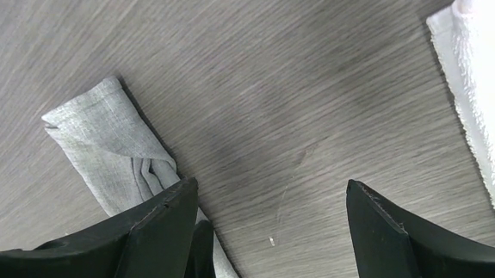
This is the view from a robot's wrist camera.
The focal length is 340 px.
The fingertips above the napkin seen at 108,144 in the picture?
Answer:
No.
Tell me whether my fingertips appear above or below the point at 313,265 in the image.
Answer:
The fingertips appear above the point at 313,265 in the image.
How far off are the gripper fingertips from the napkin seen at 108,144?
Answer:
The gap is 149 mm.
